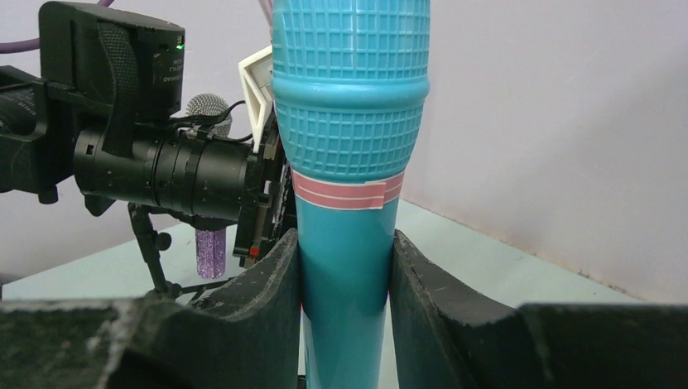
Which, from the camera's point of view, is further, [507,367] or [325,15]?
[325,15]

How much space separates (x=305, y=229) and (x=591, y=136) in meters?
0.562

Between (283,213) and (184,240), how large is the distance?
0.547 m

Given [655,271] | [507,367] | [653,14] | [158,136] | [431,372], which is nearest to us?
[507,367]

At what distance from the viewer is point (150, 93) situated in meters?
0.208

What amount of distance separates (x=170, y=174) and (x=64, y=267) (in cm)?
56.5

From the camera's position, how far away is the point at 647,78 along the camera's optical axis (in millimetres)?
446

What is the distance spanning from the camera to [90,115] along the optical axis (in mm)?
213

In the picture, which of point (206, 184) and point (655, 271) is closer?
point (206, 184)

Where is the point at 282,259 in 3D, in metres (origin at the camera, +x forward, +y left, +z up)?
(0.108, 0.018, -0.020)

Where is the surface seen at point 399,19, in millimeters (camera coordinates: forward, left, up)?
(74, -11, 36)

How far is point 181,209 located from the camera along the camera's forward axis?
0.237m

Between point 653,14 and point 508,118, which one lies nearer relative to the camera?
point 653,14

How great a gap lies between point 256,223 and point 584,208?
541 millimetres

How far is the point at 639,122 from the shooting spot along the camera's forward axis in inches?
18.34

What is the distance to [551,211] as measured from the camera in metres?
0.592

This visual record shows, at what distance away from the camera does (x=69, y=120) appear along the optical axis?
0.217 m

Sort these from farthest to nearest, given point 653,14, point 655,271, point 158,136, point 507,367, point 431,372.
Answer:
point 655,271 → point 653,14 → point 158,136 → point 431,372 → point 507,367

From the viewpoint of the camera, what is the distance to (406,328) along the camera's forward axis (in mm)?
96

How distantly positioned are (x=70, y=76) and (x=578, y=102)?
58.9cm

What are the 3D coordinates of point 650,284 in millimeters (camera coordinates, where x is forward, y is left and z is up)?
(515, -453, -133)

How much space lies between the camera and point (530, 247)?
0.642m

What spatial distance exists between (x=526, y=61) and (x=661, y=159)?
0.226 m
